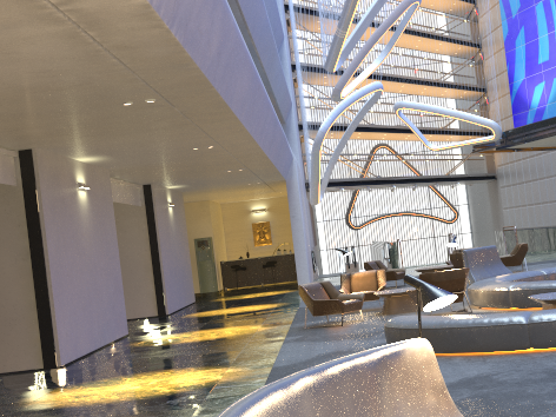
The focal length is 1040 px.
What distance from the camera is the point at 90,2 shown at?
7.85 m

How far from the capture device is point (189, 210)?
3983cm

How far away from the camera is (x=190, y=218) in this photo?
3983cm

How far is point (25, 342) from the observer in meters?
16.4

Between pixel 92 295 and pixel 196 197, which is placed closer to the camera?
pixel 92 295

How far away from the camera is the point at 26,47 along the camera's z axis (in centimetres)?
916

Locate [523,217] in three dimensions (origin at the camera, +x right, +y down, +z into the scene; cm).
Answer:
(1333, 48, 5603)

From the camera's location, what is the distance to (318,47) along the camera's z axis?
4692cm

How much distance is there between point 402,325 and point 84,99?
4608mm

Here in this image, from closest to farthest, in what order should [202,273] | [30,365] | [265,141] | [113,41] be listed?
[113,41], [30,365], [265,141], [202,273]

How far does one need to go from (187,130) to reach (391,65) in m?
36.7

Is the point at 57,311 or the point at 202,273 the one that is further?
the point at 202,273

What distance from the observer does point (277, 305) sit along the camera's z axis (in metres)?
25.7

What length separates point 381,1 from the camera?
29.1m

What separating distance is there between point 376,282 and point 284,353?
263 inches

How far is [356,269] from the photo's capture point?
4004 cm

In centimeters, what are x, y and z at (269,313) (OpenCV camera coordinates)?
(-19, 233, 2305)

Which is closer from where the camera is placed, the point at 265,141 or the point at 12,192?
the point at 12,192

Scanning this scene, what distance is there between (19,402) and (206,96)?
14.3 ft

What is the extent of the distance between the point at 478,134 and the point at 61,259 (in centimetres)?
4479

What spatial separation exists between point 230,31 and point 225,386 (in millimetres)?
4109

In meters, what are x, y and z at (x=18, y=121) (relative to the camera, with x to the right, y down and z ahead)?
(-3.30, -1.10, 13.54)

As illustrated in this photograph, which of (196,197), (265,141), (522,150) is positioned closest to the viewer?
(265,141)
